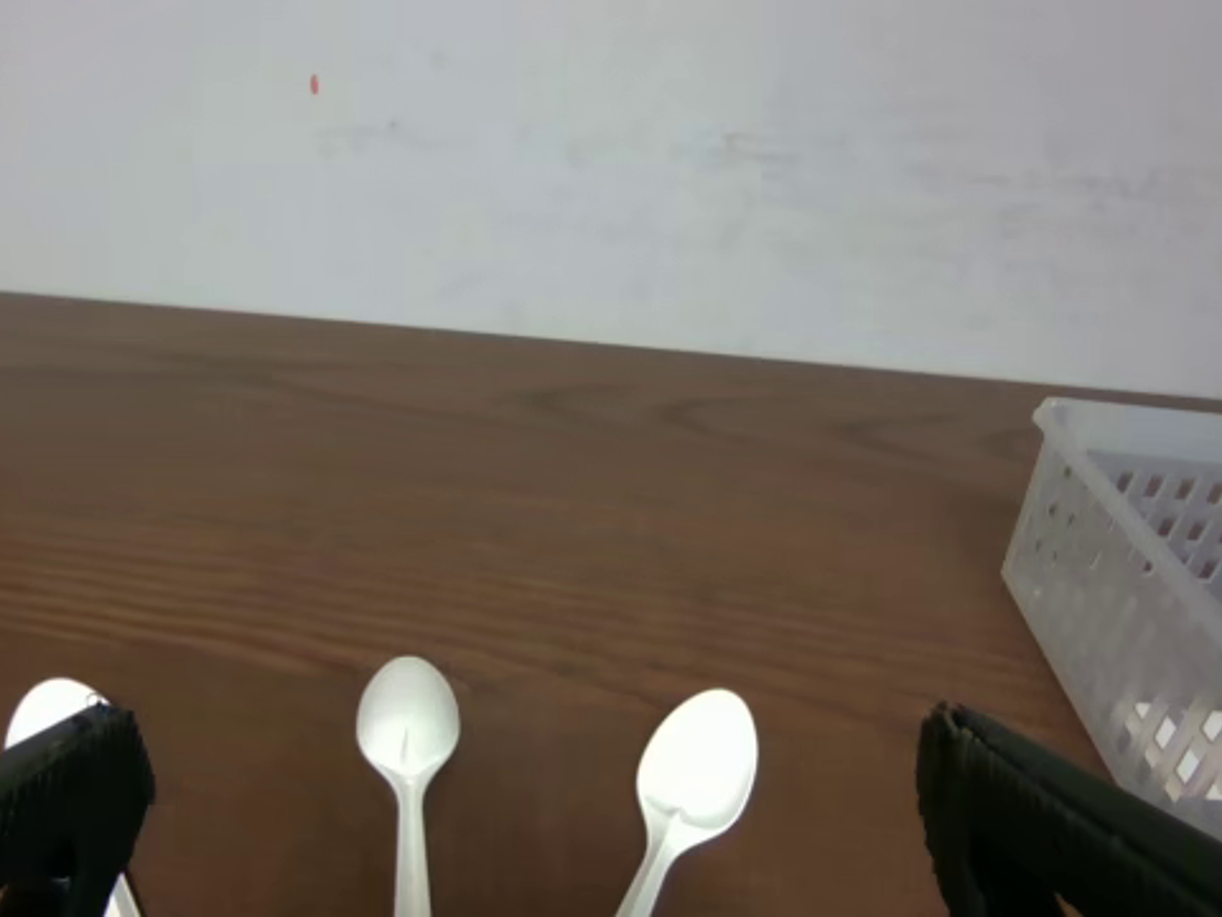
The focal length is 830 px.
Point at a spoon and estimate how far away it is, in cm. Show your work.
Pixel: (696, 778)
Opposite edges: (639, 798), (740, 813)
Span in pixels = √((740 - 639)² + (813 - 798)²) = 102 px
Physical span ≈ 3.3 cm
Depth = focal length × physical span / span in pixels = 830 × 3.3 / 102 = 26.9 cm
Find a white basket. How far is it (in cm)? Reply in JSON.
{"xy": [1113, 569], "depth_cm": 30.3}
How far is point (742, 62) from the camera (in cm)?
50.2
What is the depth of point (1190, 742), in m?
0.262
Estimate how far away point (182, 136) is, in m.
0.563
